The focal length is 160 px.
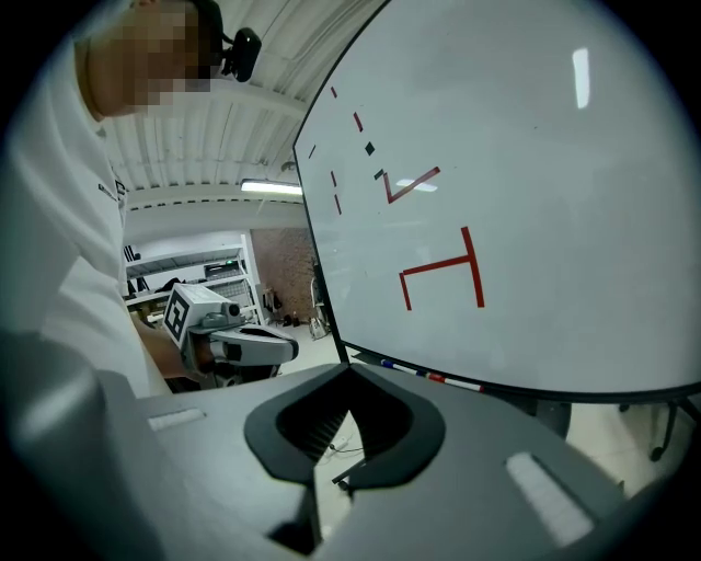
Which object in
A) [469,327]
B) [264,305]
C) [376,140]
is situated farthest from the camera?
[264,305]

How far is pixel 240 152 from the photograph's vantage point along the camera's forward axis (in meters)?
1.47

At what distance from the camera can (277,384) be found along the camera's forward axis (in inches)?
2.79

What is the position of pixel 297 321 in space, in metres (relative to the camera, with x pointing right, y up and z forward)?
(-1.526, -1.182, 4.454)

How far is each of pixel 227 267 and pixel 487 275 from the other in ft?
10.02

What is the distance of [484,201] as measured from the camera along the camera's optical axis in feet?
0.57

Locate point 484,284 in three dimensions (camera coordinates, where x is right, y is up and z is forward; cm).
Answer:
(19.2, -0.7, 20.1)

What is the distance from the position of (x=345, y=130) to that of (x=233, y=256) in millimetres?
2558

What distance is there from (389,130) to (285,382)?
40.2cm

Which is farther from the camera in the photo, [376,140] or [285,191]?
[285,191]

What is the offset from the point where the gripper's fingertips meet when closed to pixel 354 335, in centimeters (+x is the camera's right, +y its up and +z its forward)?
(1.6, -13.3, 42.4)

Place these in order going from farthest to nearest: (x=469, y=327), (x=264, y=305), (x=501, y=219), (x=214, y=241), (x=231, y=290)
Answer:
(x=264, y=305) → (x=214, y=241) → (x=231, y=290) → (x=469, y=327) → (x=501, y=219)

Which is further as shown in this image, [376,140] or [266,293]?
[266,293]

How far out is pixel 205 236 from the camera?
3510 millimetres

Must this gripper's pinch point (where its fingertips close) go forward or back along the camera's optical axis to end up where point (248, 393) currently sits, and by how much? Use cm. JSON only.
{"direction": "back", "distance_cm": 5.1}

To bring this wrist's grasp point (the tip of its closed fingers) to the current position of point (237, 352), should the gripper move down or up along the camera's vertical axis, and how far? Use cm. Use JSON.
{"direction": "down", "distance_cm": 2.6}

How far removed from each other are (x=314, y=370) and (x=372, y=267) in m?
0.32

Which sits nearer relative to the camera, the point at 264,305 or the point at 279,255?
the point at 279,255

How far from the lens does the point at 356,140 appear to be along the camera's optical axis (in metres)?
0.33

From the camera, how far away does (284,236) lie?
167.08 inches

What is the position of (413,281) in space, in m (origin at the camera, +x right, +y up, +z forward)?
(0.119, -0.003, 0.305)

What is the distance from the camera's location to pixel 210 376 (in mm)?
151

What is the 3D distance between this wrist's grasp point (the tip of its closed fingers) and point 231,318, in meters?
0.19

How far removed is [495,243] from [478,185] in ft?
0.27

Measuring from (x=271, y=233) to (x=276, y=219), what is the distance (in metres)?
2.18

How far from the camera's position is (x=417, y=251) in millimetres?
284

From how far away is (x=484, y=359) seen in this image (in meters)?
0.21
